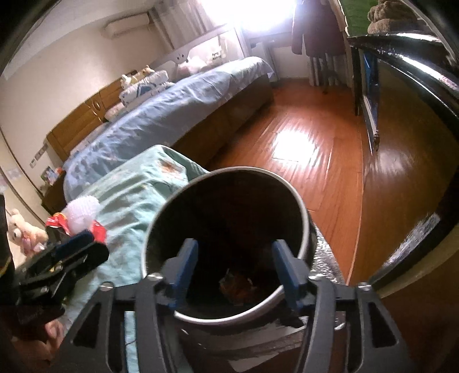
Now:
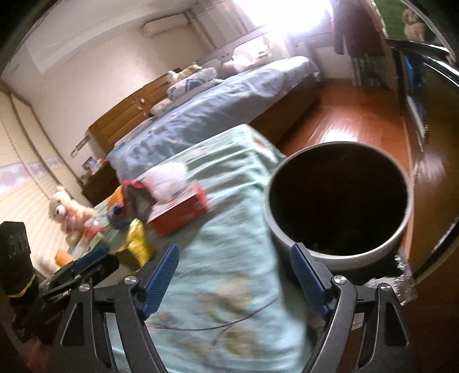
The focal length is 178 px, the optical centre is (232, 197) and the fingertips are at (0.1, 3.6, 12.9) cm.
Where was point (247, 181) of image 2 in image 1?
[133, 221]
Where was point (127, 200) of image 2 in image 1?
[50, 237]
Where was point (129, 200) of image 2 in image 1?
[52, 237]
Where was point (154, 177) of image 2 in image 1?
[71, 212]
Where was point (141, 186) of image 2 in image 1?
[57, 225]
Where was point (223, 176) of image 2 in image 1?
[120, 212]
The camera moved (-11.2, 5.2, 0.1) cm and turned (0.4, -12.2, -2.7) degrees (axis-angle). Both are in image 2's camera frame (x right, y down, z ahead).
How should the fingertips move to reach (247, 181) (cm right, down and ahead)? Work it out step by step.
Same point in image 1: (133, 221)
Lens distortion: too large to triangulate
Depth ≈ 24.6 cm
Right of the camera = (x - centre x) × depth / focal length = (247 - 232) × 24.6 / 178 = 2.1 cm
Down from the camera = (y - centre y) × depth / focal length = (181 - 197) × 24.6 / 178 = -2.2 cm
Offset = (right, down, depth) - fingertips = (2.1, -2.2, 24.6) - (0.1, 3.6, 12.9) = (2.0, -5.8, 11.7) cm
Would the fingertips close on that exact spot? no
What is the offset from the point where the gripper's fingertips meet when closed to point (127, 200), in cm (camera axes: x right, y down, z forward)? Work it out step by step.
Same point in image 1: (50, 237)
Lens distortion: too large to triangulate
Depth ≈ 24.0 cm
Right of the camera ≈ -16.2 cm
Down from the camera ≈ 0.4 cm
Offset = (right, down, depth) - fingertips = (-16.2, 0.4, 24.0) - (0.1, 3.6, 12.9) = (-16.3, -3.2, 11.1) cm
Would the fingertips close on that exact spot? no
